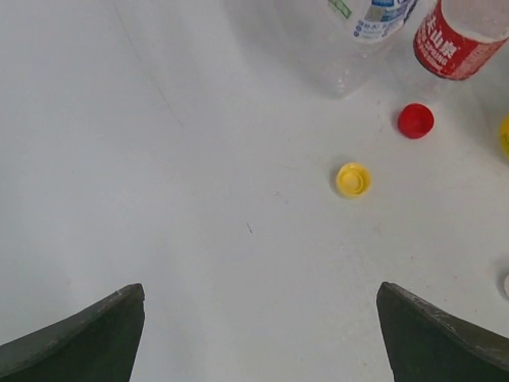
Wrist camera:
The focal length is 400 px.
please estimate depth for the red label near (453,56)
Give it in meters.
0.319 m.
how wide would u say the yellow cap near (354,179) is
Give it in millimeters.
31 mm.
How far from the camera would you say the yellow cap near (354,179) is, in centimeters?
35.7 cm.
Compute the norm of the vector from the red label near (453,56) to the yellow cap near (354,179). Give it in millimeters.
124 mm.
